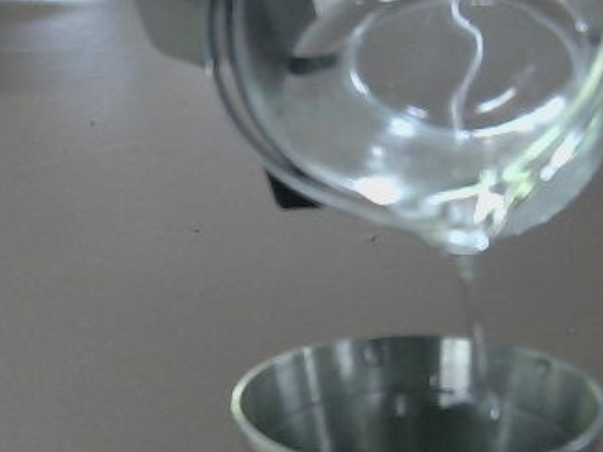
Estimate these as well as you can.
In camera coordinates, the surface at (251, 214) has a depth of 46.1cm.
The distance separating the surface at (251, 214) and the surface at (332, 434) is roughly 33.6cm.
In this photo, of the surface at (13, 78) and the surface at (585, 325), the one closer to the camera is the surface at (585, 325).
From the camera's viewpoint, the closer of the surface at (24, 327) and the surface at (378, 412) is the surface at (378, 412).
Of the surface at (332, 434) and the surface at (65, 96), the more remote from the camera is the surface at (65, 96).
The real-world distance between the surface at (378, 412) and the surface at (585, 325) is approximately 24.8cm.
